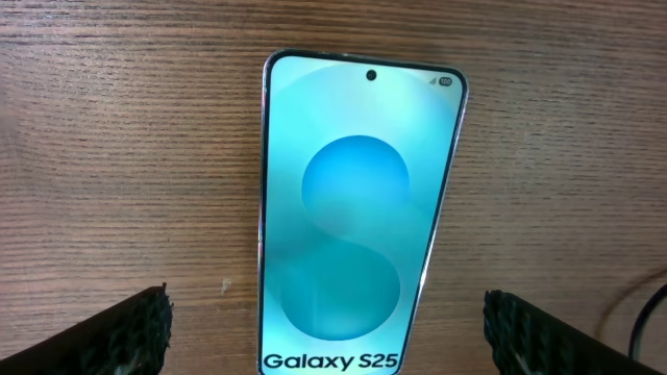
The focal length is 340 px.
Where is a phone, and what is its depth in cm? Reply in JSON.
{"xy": [362, 114], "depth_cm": 11.8}
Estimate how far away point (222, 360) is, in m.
0.162
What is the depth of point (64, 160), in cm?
11.9
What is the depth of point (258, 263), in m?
0.143
